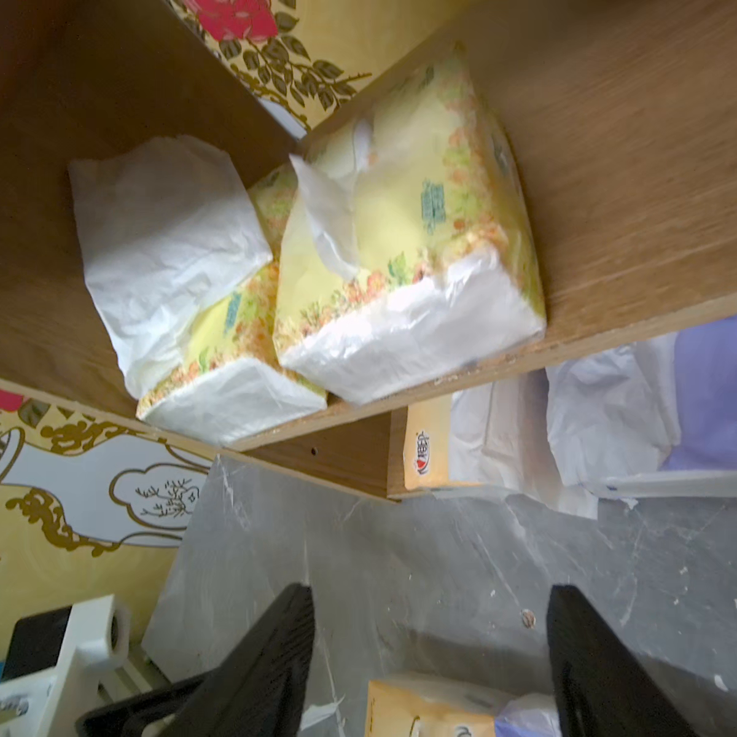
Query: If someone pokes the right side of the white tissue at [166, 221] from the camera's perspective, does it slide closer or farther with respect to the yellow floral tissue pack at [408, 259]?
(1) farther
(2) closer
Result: 1
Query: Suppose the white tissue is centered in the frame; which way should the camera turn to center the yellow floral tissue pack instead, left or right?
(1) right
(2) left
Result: 1
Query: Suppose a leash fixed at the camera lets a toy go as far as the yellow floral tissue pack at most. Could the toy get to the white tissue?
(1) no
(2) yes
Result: 1
